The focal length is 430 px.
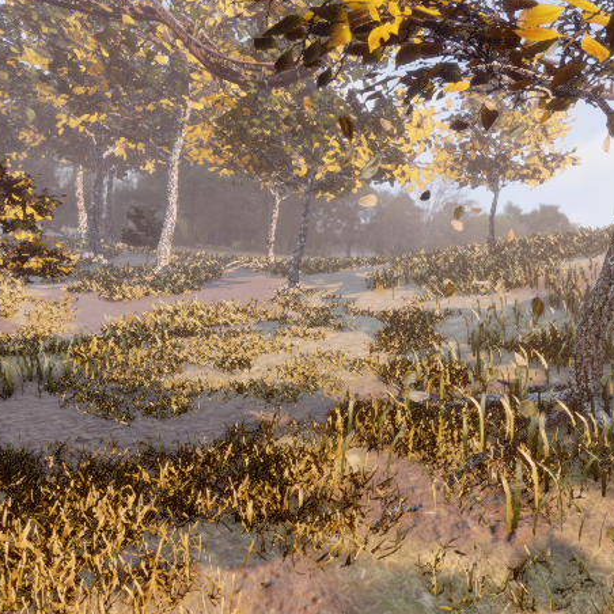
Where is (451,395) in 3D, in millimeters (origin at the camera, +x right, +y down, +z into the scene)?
(3353, 2081, 9750)

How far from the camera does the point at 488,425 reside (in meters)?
8.76

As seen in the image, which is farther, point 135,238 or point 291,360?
point 135,238

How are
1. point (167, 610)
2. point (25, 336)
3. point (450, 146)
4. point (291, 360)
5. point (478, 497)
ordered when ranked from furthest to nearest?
point (450, 146) > point (25, 336) > point (291, 360) > point (478, 497) > point (167, 610)

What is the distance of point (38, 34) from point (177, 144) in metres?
12.8

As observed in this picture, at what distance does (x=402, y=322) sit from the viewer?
1877 centimetres

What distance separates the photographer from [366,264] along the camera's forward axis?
133 feet

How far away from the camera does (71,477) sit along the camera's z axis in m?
7.86

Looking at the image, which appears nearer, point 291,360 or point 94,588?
point 94,588

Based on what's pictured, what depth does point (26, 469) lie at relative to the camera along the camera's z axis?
25.6 feet

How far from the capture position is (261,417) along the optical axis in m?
10.5

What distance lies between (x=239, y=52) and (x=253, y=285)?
1583 centimetres

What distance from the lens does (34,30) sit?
37.0m

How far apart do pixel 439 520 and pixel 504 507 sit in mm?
1098

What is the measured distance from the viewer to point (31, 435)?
10.0 metres

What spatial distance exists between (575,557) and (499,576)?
1114 millimetres

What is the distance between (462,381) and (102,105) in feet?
162

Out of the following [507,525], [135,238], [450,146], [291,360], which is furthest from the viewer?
[135,238]

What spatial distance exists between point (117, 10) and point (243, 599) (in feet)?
136

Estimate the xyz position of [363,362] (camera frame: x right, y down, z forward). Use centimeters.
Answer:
(179, 177, 1343)

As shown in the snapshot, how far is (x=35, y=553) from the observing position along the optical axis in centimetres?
564

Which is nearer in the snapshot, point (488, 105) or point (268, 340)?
point (488, 105)

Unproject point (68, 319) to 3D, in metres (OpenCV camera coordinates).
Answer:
(-13.02, 0.82, 24.56)
